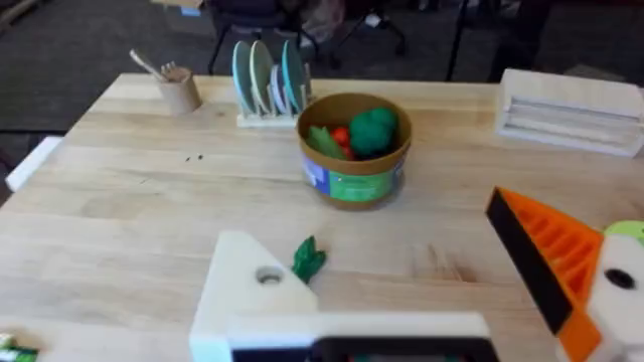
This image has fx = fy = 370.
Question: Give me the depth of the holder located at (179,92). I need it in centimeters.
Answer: About 60.8 cm.

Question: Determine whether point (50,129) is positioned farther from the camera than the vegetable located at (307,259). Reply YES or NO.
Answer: YES.

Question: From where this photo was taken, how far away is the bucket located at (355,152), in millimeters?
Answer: About 462 mm.

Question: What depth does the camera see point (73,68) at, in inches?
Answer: About 103.9 in.

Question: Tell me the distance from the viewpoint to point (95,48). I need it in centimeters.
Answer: About 284.3 cm.

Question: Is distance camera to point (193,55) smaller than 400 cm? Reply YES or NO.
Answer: YES.

